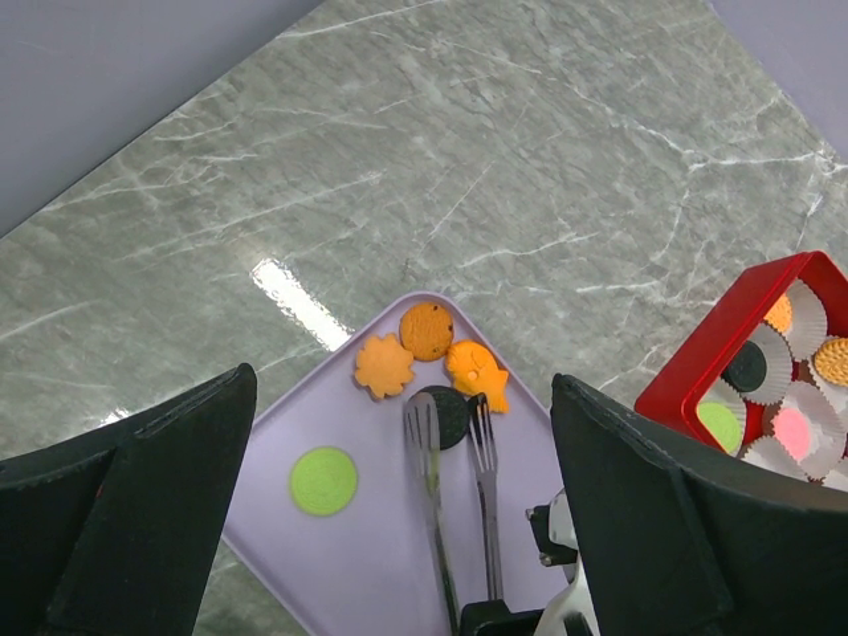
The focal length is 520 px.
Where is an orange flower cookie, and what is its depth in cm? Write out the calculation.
Position in the image: (384, 367)
Edges: (362, 346), (406, 385)
Size in the image = √((406 − 362)² + (385 − 346)²) = 59 px
Real size ≈ 4.1 cm
Distance = focal length × real size / size in the image = 520 × 4.1 / 59 = 36.1 cm
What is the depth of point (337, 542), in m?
0.348
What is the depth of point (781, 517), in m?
0.054
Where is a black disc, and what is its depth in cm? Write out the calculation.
Position in the image: (455, 412)
Edges: (439, 386), (460, 440)
Size in the image = √((460 − 439)² + (440 − 386)²) = 58 px
Real size ≈ 4.1 cm
Distance = focal length × real size / size in the image = 520 × 4.1 / 58 = 36.8 cm
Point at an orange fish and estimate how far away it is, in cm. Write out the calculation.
Position in the image: (480, 374)
Edges: (447, 352), (505, 390)
Size in the image = √((505 − 447)² + (390 − 352)²) = 69 px
Real size ≈ 5.2 cm
Distance = focal length × real size / size in the image = 520 × 5.2 / 69 = 39.2 cm
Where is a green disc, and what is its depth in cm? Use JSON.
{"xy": [325, 480], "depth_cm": 34.6}
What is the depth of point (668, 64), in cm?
49.4
